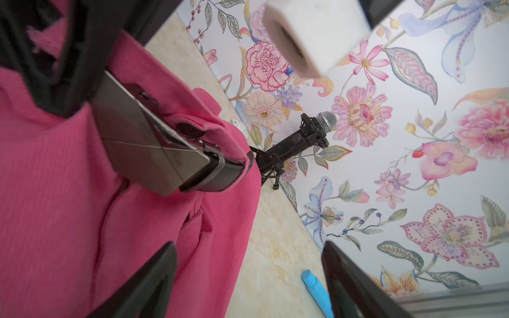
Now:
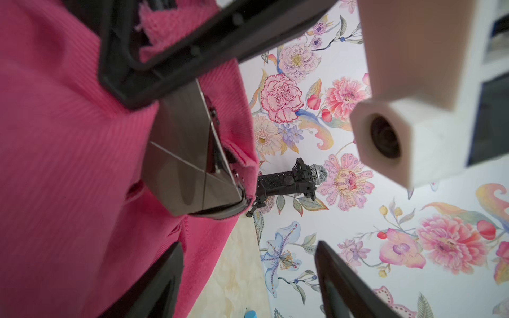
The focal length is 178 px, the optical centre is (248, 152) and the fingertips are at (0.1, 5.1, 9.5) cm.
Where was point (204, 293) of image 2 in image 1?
[250, 265]
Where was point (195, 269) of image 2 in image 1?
[231, 245]
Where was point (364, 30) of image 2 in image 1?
out of view
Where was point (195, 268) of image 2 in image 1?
[231, 245]
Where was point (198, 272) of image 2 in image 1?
[234, 247]
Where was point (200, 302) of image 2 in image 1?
[248, 273]
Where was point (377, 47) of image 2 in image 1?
out of view
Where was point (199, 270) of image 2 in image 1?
[234, 245]
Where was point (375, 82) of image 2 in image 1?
out of view
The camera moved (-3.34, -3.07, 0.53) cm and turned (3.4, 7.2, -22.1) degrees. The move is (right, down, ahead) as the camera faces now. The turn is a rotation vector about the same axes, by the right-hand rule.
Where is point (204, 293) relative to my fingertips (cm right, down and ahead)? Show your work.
In image 1: (250, 265)
Lens distortion: small, but non-square pixels can throw off triangulation
Depth by eye ~ 29.0 cm
Right of the camera ~ -7.2 cm
Down from the camera ~ 21.5 cm
From the fingertips = (right, down, depth) - fingertips = (-7.2, 21.5, 29.0) - (0.1, 5.1, 9.5) = (-7.3, 16.4, 19.5) cm
If I closed now, would that point be between the fingertips? no
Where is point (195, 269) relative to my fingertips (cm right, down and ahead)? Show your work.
In image 1: (231, 245)
Lens distortion: small, but non-square pixels can throw off triangulation
Depth by eye ~ 24.3 cm
Right of the camera ~ -7.3 cm
Down from the camera ~ 14.9 cm
From the fingertips = (right, down, depth) - fingertips = (-7.3, 14.9, 24.3) - (0.1, 5.1, 9.5) = (-7.4, 9.8, 14.8) cm
If I closed now, would that point be between the fingertips? no
